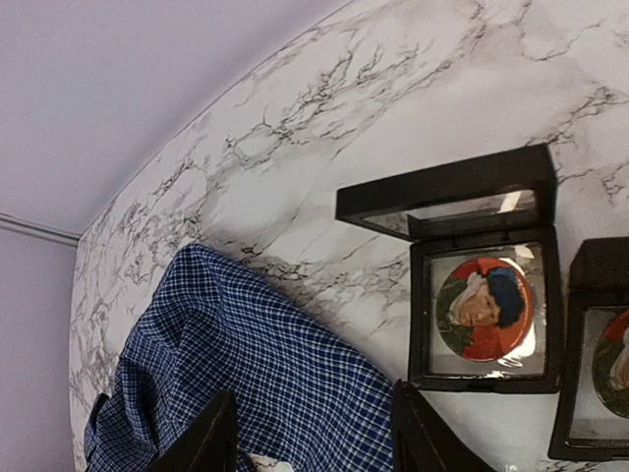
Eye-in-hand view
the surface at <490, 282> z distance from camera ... 124 millimeters
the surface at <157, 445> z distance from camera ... 276 millimeters
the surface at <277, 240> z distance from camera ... 233 millimeters
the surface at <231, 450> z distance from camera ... 66 millimeters
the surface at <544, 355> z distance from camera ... 107 millimeters
